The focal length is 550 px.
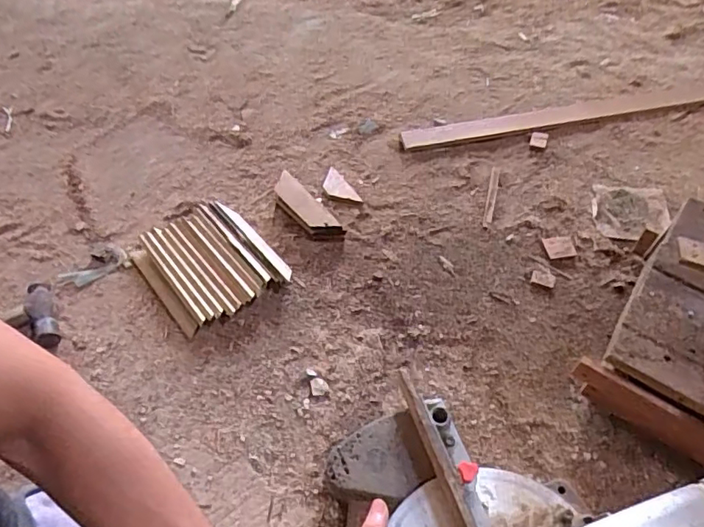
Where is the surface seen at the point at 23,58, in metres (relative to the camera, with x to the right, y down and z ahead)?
(-0.643, -0.401, 1.072)

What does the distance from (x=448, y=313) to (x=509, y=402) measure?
0.13 m

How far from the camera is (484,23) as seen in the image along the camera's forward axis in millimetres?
1094

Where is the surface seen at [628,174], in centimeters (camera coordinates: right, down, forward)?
(41.7, -13.5, 82.7)

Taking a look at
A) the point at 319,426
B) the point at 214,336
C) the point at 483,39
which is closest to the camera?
the point at 319,426

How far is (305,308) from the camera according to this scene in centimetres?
71.2

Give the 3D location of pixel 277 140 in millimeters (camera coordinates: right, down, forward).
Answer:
(-123, -202, 904)

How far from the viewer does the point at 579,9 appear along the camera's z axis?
1.10 m

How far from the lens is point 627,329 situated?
0.57 meters

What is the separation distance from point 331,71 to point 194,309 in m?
0.57

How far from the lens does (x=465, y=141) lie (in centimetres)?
86.3

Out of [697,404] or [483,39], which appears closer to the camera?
[697,404]

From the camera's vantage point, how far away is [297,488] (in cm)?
58.2

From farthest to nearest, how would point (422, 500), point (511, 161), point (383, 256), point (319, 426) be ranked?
point (511, 161) → point (383, 256) → point (319, 426) → point (422, 500)

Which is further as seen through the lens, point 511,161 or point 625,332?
point 511,161

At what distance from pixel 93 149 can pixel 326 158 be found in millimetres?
387

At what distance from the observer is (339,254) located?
760 mm

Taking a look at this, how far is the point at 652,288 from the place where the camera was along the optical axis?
23.19 inches

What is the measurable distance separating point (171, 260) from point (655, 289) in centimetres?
58.8

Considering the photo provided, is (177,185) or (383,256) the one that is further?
(177,185)

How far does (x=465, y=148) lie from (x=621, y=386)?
44.0cm

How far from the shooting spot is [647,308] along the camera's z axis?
22.97 inches

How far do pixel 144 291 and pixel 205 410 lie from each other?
197 millimetres
